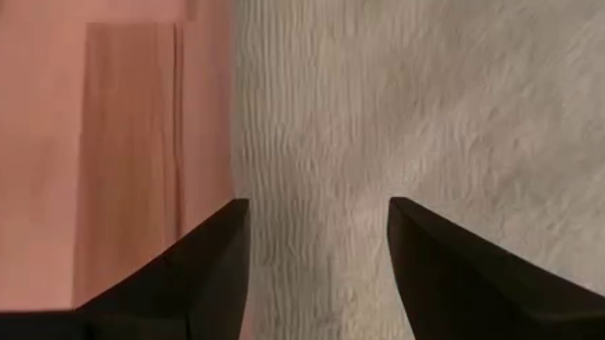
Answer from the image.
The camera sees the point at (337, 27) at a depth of 6.1 in.
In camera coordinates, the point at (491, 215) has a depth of 5.9 in.
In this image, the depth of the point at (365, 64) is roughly 6.0 in.
